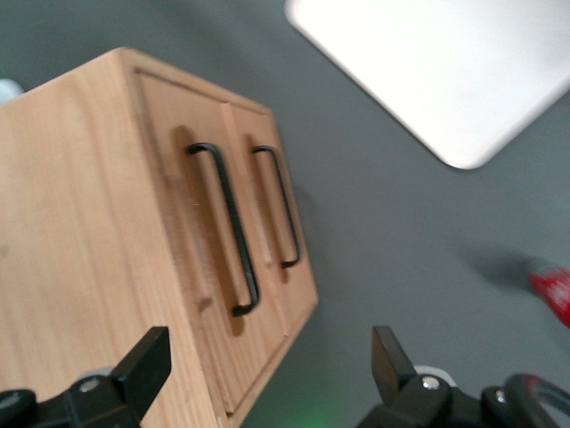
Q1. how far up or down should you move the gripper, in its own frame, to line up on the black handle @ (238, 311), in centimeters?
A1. 6 cm down

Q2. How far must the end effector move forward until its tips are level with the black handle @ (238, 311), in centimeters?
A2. roughly 17 cm

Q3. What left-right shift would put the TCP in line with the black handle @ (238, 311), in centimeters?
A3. 4 cm to the left

